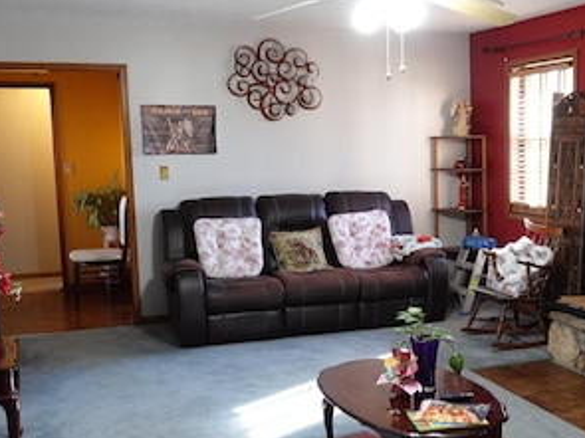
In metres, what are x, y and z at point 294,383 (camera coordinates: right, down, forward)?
(0.02, 0.99, 4.84)

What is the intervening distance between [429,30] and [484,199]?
1.56 meters

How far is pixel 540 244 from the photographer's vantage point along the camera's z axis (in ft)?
19.0

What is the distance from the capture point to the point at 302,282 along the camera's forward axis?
6.03 m

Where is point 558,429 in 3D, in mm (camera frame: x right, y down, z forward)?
(1320, 1049, 3858)

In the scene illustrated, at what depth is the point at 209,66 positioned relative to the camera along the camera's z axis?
22.0ft

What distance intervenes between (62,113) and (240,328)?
3.68m

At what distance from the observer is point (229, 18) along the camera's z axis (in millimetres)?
6368

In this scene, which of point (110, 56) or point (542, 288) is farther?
point (110, 56)

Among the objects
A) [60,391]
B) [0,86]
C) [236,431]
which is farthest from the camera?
[0,86]

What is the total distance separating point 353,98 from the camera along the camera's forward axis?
7061 millimetres

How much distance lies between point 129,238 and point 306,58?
6.90ft

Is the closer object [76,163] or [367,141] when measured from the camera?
[367,141]

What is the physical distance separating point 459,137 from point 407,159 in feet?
1.65

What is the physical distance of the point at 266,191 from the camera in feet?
22.8

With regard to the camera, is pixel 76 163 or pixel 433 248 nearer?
pixel 433 248

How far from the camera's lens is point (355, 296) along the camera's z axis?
6105 mm

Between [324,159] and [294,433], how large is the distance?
3438 millimetres

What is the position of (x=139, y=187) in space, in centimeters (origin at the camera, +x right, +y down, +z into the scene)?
(-119, -25, 665)

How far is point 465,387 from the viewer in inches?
131

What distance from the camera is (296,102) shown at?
6.91 meters

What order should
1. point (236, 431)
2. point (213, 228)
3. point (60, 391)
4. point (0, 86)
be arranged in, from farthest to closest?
point (0, 86) > point (213, 228) > point (60, 391) > point (236, 431)

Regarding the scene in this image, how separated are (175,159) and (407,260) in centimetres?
204
